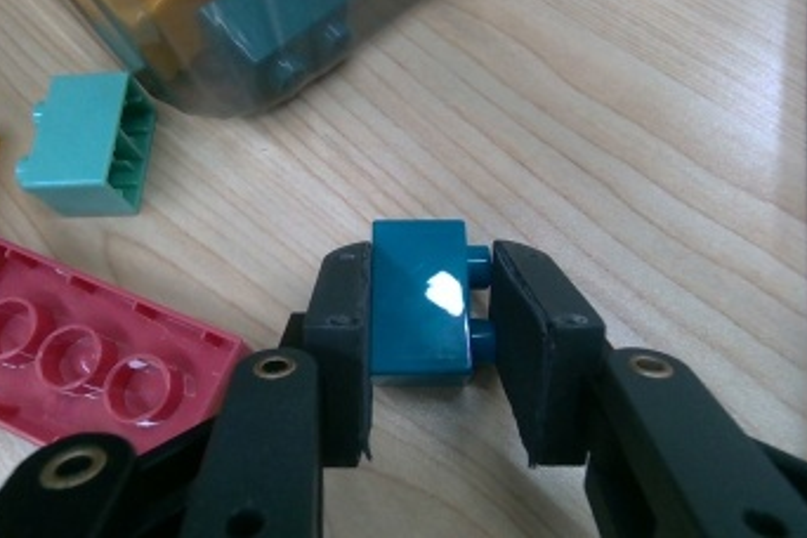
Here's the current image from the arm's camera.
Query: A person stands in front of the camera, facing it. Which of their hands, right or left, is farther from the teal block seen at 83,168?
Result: left
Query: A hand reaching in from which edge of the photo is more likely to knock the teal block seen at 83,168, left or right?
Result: left
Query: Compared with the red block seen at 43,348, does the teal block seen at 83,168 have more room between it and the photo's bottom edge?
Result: yes
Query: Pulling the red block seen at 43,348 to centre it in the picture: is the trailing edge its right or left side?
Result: left
